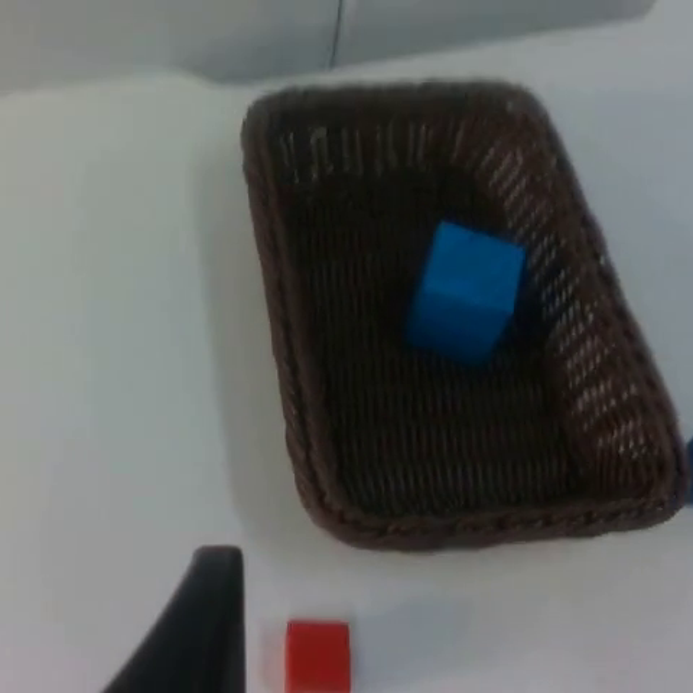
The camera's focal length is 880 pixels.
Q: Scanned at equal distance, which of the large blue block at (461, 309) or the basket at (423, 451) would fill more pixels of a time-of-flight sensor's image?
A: the basket
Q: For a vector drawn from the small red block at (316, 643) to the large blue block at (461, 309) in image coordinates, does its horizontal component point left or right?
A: right
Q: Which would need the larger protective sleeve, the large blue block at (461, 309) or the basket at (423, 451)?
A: the basket
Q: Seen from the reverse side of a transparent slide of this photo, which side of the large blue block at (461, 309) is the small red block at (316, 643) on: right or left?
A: right
